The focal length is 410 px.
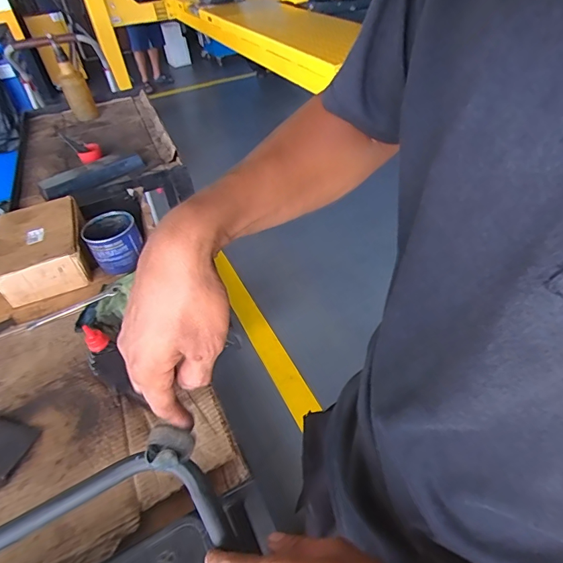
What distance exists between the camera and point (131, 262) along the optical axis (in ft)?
2.828

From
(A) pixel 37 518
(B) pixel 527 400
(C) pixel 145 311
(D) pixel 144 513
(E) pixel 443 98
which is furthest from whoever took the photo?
(D) pixel 144 513

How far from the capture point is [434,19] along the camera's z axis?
0.734 ft

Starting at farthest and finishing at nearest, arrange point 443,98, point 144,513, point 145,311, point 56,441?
point 56,441 > point 144,513 > point 145,311 > point 443,98

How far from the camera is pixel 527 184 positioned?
0.180 m

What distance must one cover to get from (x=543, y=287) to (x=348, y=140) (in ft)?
0.823

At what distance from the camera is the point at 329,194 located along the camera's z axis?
395 millimetres

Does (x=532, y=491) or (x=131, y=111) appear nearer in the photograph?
(x=532, y=491)

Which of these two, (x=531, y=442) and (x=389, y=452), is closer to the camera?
(x=531, y=442)

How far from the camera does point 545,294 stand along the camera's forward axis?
172 mm

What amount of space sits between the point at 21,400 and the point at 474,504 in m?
0.669

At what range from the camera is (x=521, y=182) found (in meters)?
0.182

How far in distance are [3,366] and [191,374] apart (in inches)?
22.78

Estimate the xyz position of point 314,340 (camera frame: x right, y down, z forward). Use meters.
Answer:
(0.139, 0.241, 1.694)

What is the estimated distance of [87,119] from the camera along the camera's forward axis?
1.577 meters

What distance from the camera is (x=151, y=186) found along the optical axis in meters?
1.133

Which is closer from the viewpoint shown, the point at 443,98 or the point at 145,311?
the point at 443,98

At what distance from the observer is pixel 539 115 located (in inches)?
6.55

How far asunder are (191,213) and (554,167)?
222 millimetres

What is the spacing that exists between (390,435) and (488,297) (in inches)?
5.67

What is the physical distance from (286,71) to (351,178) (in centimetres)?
186.2

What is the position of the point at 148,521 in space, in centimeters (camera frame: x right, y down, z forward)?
(-15.8, 28.8, 51.5)

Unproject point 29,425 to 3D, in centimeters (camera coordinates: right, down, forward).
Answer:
(-36.8, 21.0, 63.3)
